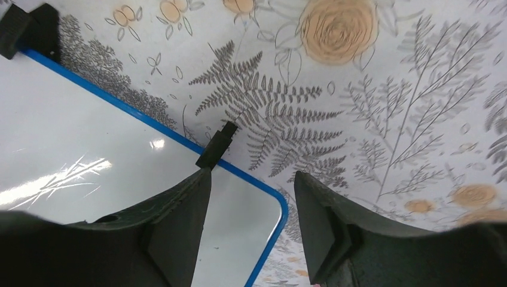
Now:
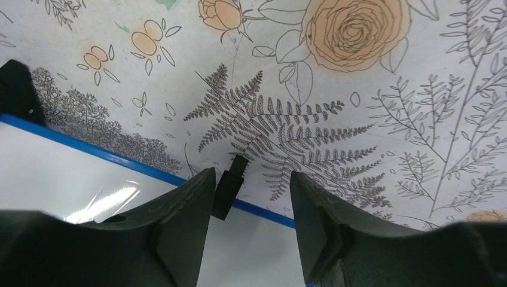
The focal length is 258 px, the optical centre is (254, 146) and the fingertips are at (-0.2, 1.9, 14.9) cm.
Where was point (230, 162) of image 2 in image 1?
[221, 128]
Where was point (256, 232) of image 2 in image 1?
[236, 194]
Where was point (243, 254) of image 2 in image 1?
[225, 215]
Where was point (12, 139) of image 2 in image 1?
[36, 76]
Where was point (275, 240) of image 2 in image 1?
[251, 204]
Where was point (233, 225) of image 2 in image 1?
[217, 182]
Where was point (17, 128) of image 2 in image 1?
[42, 66]
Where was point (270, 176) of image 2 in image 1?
[253, 146]
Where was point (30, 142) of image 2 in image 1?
[55, 82]
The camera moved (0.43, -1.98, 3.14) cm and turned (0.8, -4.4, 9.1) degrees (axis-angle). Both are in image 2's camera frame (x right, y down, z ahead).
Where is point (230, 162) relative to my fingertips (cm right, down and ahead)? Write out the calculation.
Same point in image 1: (221, 128)
Lens distortion: small
Without the rotation = (221, 128) rotated by (-0.8, 4.4, -9.1) degrees = (239, 136)
Disparity in y = 136 − 162 = -26 px
Pixels from centre = 136 − 146 = -10 px
Depth = (focal length × move down − pixels from centre × move ahead) / disparity = (258 × (-1.98) − (-10) × 3.14) / (-26) = (-510.84 − (-31.4)) / (-26) = -479.44 / (-26) = 18.4 cm
Right of the camera = (x − centre x) × depth / focal length = (230 − 254) × 18.4 / 258 = -1.7 cm
Down from the camera = (y − centre y) × depth / focal length = (162 − 146) × 18.4 / 258 = 1.1 cm
From the fingertips = (right, down, depth) − fingertips = (-1.7, 1.1, 18.4) − (-0.2, 1.9, 14.9) = (-1.5, -0.8, 3.5) cm
Between the fingers? no
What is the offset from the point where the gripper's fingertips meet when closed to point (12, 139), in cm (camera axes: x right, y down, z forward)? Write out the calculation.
Same point in image 1: (36, 76)
Lens distortion: small
Without the rotation = (36, 76) rotated by (-0.8, 4.4, -9.1) degrees = (61, 115)
Disparity in x = 61 − 12 = 49 px
Pixels from centre = 61 − 254 = -193 px
Depth = (focal length × move right − pixels from centre × move ahead) / disparity = (258 × 0.43 − (-193) × 3.14) / 49 = (110.94 − (-606.02)) / 49 = 716.96 / 49 = 14.6 cm
Right of the camera ≈ -13.9 cm
Down from the camera ≈ -0.4 cm
From the fingertips = (right, down, depth) − fingertips = (-13.9, -0.4, 14.6) − (-0.2, 1.9, 14.9) = (-13.7, -2.3, -0.3) cm
Between the fingers? no
